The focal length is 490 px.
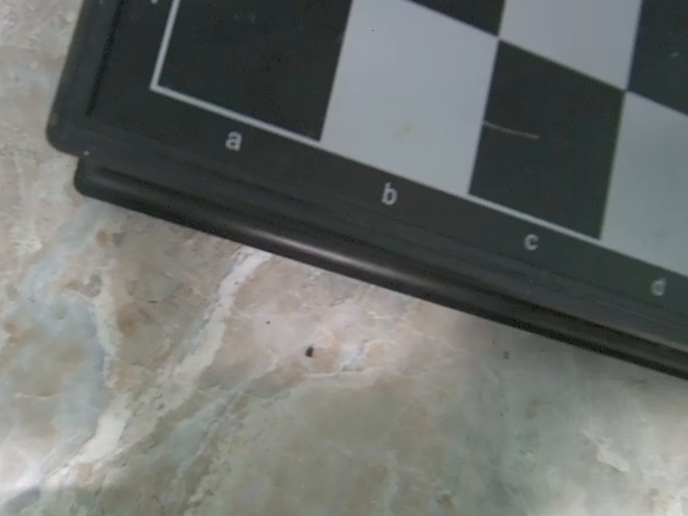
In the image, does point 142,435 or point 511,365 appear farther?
point 511,365

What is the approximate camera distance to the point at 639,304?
0.143 m

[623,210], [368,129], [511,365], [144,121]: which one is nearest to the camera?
[144,121]

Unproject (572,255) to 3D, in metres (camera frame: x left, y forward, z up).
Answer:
(-0.054, 0.135, 0.000)

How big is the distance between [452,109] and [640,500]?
0.480ft

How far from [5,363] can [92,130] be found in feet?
0.226

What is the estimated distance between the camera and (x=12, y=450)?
115 millimetres

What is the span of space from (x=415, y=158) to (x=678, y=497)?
15.7cm

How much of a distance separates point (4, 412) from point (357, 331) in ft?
0.342

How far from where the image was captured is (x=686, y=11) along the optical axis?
15.5 centimetres

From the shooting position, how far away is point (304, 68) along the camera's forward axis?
0.372ft

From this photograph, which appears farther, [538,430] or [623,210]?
[538,430]

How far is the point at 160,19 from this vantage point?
0.101 metres

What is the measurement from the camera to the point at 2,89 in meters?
0.122

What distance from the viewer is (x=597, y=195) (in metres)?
0.140

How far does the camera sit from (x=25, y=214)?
12.1 cm

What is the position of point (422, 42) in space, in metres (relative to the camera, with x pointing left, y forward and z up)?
(-0.017, 0.125, 0.047)

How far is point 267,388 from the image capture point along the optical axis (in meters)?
0.143

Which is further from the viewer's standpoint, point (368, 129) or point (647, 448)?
point (647, 448)

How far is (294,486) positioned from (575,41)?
0.135 m

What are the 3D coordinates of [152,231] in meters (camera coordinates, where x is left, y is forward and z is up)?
(0.056, 0.134, 0.007)

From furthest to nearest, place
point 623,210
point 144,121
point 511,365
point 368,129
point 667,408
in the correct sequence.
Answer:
point 667,408
point 511,365
point 623,210
point 368,129
point 144,121
